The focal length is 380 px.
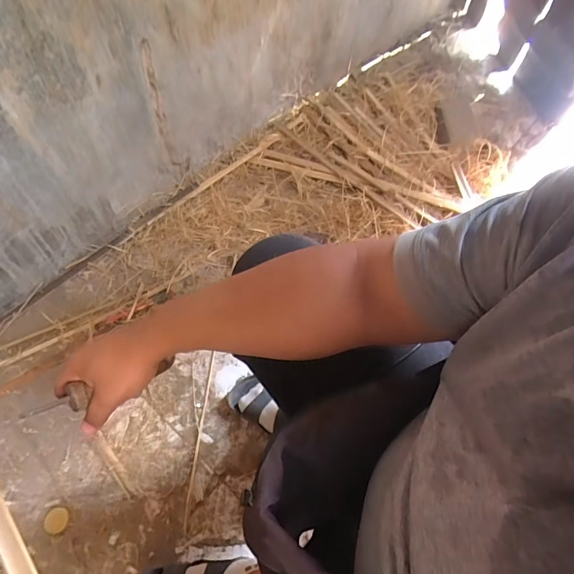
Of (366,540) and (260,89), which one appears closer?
(366,540)

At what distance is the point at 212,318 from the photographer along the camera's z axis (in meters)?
0.367

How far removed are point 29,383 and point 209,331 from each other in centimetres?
61.7

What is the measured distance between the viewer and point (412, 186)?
1.013 meters

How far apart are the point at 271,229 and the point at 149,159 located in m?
0.331

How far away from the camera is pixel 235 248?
36.66 inches

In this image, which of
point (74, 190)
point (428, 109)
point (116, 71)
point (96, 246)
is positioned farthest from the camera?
point (428, 109)

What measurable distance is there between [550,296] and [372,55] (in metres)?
1.435

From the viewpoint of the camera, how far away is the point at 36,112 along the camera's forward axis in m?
0.661

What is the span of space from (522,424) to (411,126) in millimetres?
1124

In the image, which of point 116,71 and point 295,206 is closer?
point 116,71

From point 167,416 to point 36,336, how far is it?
1.103 feet

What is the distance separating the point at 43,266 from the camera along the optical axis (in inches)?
33.77

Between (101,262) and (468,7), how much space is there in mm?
1714

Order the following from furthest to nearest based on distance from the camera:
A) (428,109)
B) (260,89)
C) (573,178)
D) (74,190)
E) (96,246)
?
(428,109) > (260,89) > (96,246) > (74,190) > (573,178)

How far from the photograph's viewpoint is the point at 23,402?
76.0cm

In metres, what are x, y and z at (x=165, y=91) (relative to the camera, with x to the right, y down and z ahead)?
(-0.260, -0.420, 0.822)

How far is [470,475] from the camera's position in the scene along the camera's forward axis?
0.860 ft

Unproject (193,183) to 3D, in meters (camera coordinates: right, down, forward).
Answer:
(-0.246, -0.274, 1.013)

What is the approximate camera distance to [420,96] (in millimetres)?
1235

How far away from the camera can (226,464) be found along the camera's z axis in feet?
2.358

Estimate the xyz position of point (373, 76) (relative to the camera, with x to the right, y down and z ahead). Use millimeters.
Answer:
(295, -719, 1311)
